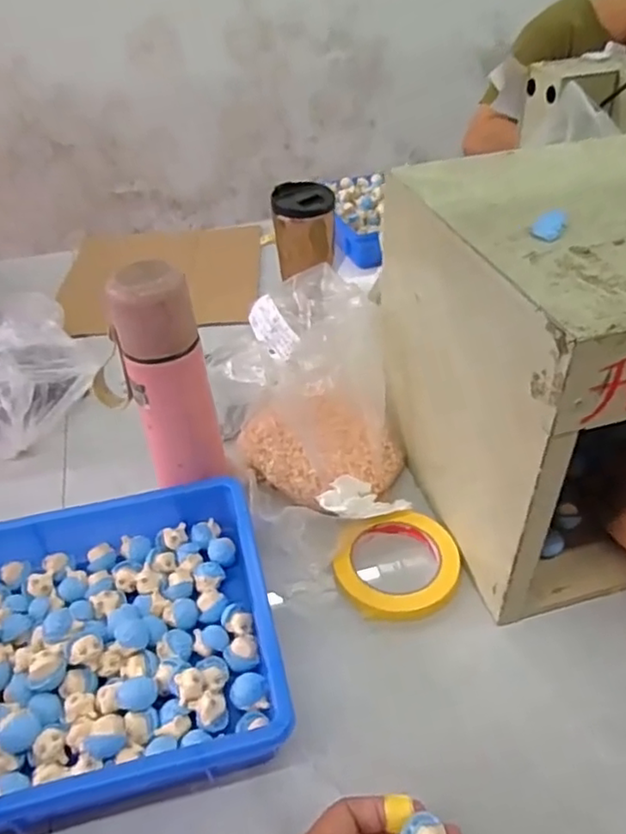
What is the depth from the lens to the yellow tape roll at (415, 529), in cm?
55.5
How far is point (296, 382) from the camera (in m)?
0.575
